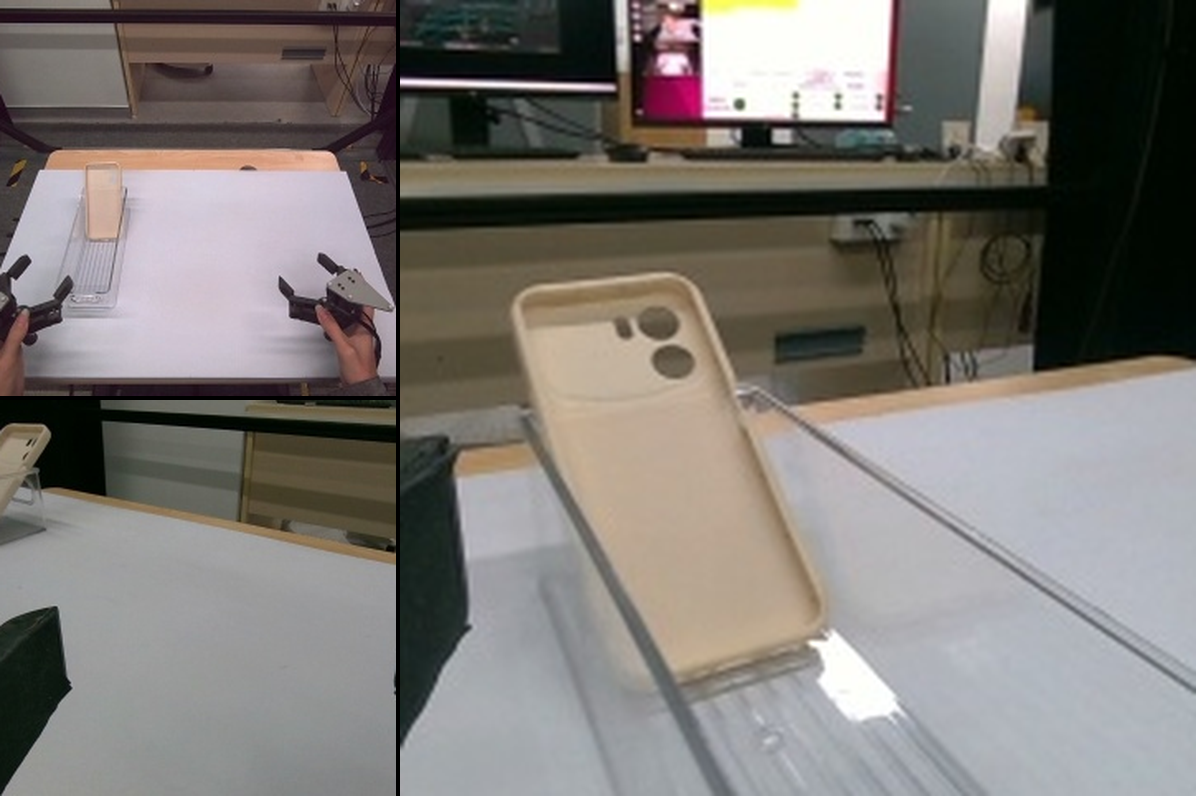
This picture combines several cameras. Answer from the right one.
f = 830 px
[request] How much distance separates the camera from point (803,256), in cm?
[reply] About 167.0 centimetres
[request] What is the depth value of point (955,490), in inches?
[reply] About 17.1 inches
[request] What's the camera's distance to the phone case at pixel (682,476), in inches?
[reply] About 12.4 inches
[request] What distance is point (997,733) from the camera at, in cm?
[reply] About 24.8 centimetres
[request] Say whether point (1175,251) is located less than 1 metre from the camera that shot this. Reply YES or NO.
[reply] NO
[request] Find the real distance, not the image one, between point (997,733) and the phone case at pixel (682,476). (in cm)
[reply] About 14.3 centimetres
